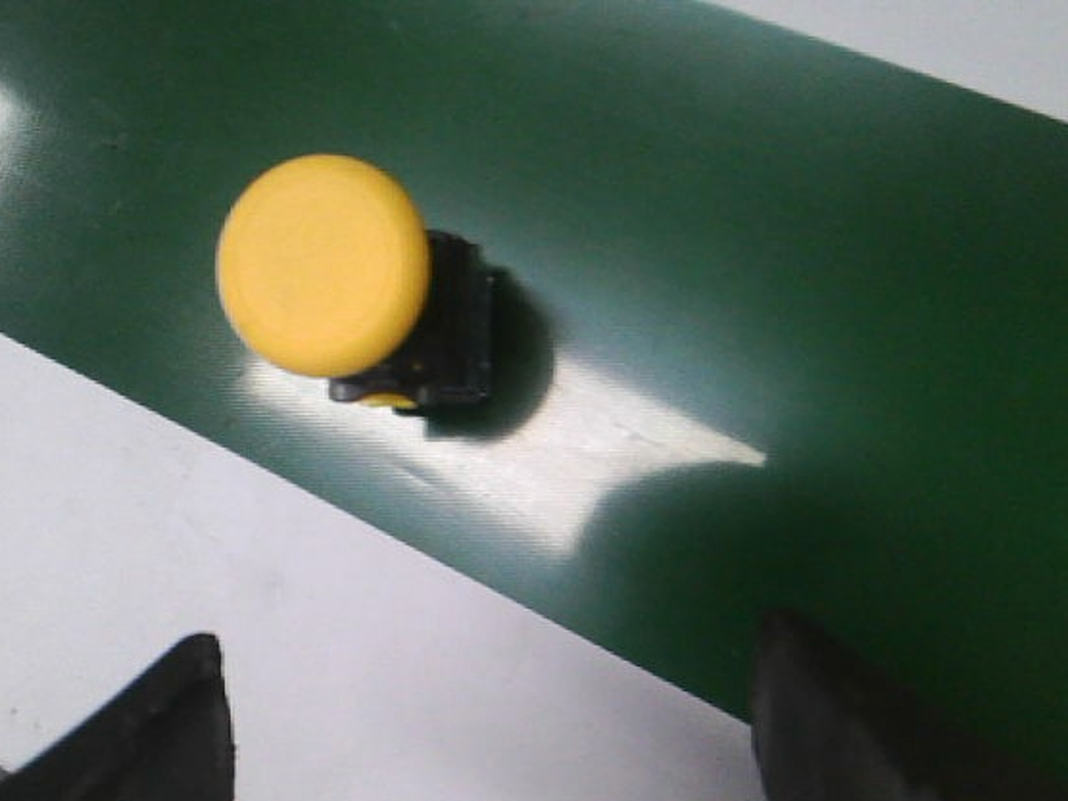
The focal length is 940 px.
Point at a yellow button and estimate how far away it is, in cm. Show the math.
Pixel: (321, 248)
Edges: (323, 156), (323, 375)
Size in the image = 375 − 156 = 219 px
Physical size ≈ 3.6 cm
Distance from the camera = focal length × physical size ÷ size in the image = 940 × 3.6 ÷ 219 = 15.5 cm
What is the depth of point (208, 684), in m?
0.10
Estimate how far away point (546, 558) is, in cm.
22.5
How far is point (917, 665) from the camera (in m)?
0.21
